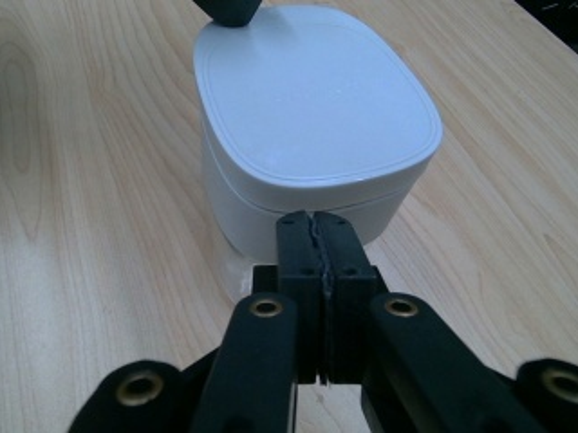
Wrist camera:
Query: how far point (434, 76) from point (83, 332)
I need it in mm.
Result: ~317 mm.
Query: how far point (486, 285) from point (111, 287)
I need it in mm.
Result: ~214 mm.
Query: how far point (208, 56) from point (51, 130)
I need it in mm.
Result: ~171 mm.
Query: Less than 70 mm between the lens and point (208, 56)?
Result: Nope.
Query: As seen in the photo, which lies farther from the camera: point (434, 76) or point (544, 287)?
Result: Point (434, 76).
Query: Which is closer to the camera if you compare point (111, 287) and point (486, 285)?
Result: Point (111, 287).
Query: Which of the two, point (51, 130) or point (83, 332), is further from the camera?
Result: Point (51, 130).
